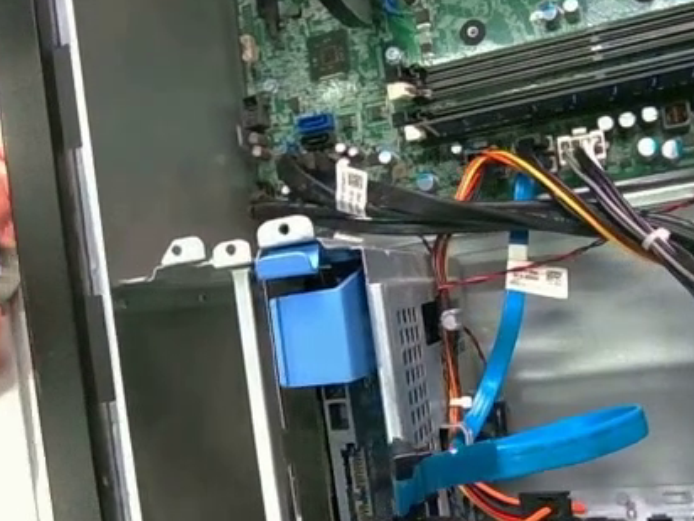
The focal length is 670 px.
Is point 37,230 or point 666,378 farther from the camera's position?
point 666,378

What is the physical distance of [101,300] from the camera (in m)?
0.20

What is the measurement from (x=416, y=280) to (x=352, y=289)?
0.06 m

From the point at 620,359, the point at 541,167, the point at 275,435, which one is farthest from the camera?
the point at 620,359

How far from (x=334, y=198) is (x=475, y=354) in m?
0.10

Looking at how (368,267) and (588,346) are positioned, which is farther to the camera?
(588,346)

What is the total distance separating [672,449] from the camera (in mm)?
298

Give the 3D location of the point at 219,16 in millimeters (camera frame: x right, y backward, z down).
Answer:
(-64, -343, -123)

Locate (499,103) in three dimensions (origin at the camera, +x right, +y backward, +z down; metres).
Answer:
(0.068, -0.298, -0.070)

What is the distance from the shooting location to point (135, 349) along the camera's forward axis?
0.24 meters

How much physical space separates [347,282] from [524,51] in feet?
0.56

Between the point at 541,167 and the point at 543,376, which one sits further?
the point at 543,376

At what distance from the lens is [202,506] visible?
0.847 feet

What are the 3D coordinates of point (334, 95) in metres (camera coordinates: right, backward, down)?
(-0.006, -0.338, -0.082)

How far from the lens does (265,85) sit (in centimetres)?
34.9

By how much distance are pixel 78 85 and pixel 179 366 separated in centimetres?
11.4

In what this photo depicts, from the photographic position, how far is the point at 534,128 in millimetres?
299

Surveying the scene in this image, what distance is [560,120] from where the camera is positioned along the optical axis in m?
0.29

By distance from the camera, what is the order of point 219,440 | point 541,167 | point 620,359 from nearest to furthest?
point 541,167
point 219,440
point 620,359

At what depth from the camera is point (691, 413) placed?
0.30 metres

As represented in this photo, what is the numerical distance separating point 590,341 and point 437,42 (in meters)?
0.16

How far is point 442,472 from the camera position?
6.96 inches

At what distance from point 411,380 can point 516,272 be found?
7.3 cm
